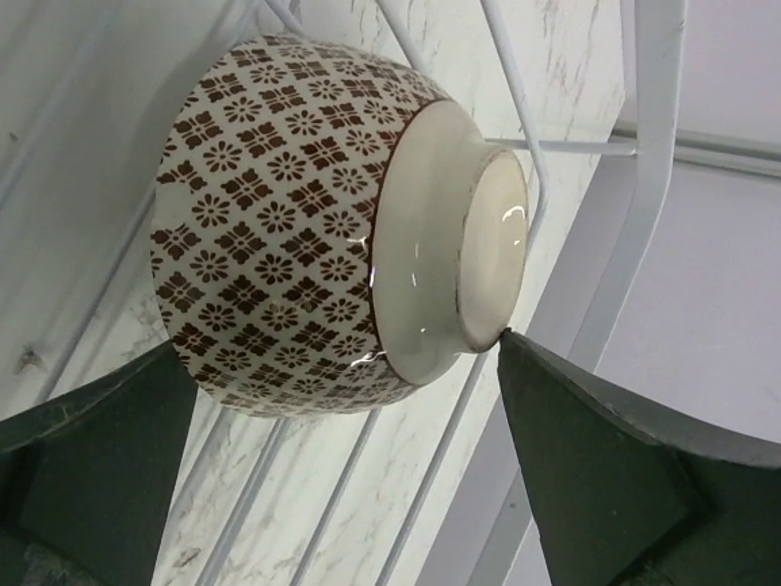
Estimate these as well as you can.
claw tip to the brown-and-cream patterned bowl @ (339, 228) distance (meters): 0.053
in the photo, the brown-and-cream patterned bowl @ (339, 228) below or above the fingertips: above
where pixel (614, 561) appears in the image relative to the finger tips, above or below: below
